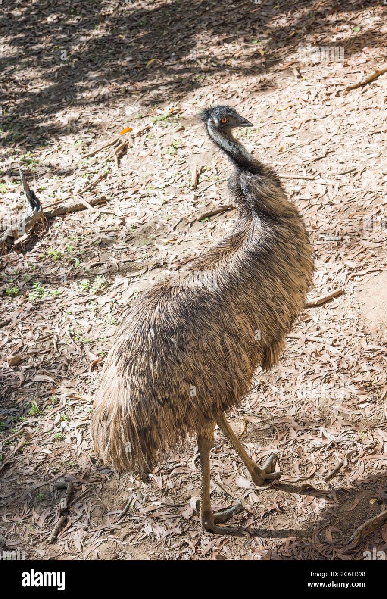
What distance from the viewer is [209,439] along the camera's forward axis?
3.87 meters

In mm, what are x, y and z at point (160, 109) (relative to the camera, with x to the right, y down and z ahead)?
(-529, -3045, 9000)

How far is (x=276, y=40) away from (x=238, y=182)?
6.31 metres

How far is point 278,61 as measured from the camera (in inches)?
352

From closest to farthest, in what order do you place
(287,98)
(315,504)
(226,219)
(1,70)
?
(315,504), (226,219), (287,98), (1,70)

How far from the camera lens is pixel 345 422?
15.1 feet

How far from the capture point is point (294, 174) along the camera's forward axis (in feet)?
22.9

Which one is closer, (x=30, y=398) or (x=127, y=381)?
(x=127, y=381)

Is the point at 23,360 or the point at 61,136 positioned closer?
the point at 23,360

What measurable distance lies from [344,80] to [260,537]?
6.44m

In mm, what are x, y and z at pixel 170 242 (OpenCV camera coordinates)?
(-278, -683, 6758)

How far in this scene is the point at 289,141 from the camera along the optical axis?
7.48 m

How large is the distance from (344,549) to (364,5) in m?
8.44

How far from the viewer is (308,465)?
4461mm

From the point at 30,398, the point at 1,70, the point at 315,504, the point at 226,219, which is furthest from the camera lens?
the point at 1,70

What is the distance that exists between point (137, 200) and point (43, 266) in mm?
1550

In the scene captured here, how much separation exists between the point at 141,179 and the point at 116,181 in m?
0.40

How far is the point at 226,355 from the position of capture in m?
3.56

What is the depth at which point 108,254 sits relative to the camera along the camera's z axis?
6.91m

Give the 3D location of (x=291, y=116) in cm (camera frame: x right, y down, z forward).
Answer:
(137, -255, 785)

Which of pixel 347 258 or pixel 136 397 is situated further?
pixel 347 258

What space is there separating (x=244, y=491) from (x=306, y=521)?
560mm

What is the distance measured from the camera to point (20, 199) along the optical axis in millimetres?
8180
